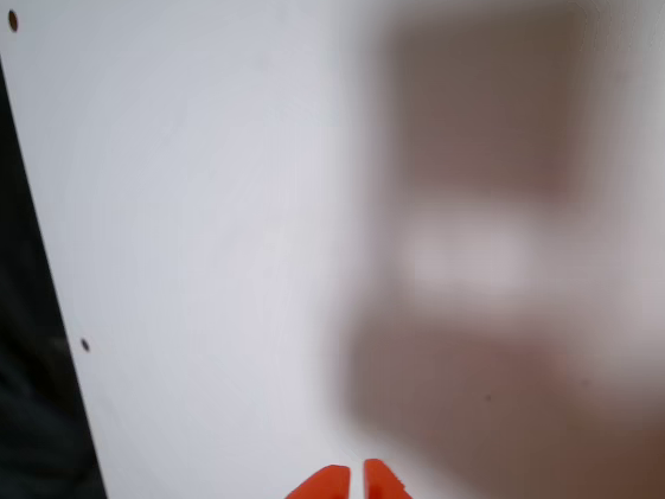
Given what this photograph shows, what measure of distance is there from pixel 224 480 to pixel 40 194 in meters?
0.167

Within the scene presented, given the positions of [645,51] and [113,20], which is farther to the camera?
[113,20]

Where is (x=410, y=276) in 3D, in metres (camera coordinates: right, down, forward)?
(0.021, 0.007, 0.112)

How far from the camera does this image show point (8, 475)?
0.412 meters

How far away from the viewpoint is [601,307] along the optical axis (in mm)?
89

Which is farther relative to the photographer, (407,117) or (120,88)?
(120,88)

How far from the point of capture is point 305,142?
117mm

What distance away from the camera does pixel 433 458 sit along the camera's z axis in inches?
4.95

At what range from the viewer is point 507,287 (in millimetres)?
98

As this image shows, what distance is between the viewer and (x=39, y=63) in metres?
0.174

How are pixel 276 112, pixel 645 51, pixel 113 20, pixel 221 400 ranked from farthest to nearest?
pixel 221 400 > pixel 113 20 > pixel 276 112 > pixel 645 51

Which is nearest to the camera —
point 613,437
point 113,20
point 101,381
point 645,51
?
point 645,51

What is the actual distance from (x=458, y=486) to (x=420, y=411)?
0.087 ft

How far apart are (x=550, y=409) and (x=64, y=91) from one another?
205 mm

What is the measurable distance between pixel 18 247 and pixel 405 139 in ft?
1.056

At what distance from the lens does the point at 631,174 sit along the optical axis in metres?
0.080

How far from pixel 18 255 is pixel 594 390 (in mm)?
363

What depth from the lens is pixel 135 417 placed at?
0.228m

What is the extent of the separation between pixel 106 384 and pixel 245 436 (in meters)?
0.110

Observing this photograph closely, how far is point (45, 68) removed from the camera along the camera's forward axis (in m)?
0.172

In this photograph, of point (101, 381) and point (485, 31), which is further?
point (101, 381)

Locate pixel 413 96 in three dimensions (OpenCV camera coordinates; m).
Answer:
(0.019, -0.036, 0.098)

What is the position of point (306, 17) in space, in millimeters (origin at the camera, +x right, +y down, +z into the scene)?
(-6, -58, 106)
